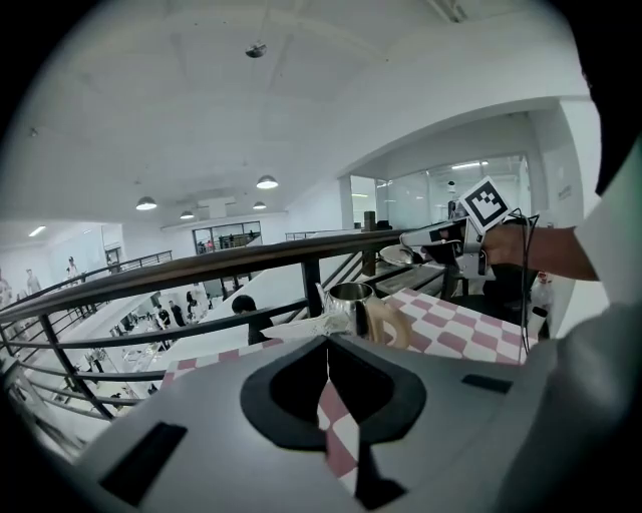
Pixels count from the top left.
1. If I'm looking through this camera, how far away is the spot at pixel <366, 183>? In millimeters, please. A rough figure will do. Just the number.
3874
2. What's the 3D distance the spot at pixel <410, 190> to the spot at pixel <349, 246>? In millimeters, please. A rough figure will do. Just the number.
3995
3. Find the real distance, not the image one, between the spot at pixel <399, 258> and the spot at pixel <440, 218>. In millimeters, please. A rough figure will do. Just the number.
3929
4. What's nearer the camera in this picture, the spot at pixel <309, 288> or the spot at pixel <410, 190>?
spot at pixel <309, 288>
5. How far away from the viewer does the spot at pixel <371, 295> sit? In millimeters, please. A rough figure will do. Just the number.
290
